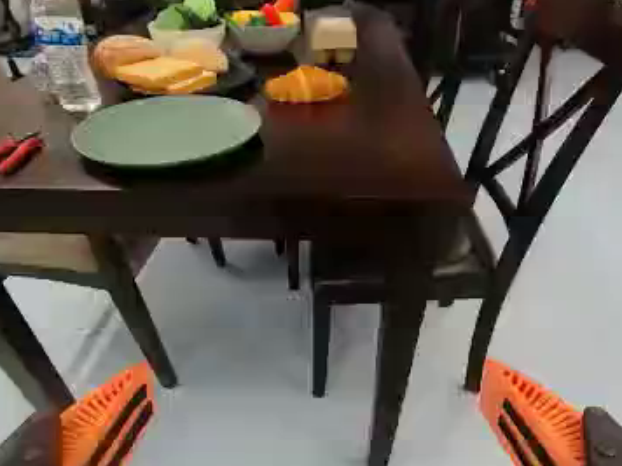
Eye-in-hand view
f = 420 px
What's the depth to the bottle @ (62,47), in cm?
Approximately 64 cm.

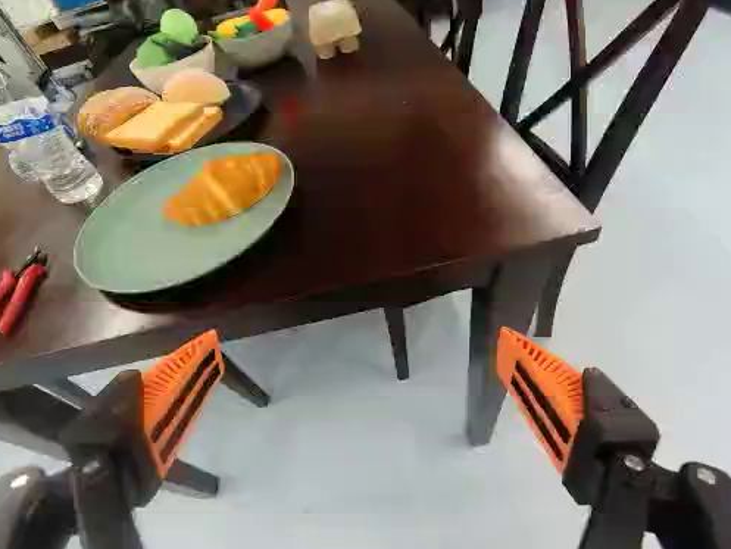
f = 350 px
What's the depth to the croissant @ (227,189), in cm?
Approximately 36 cm.

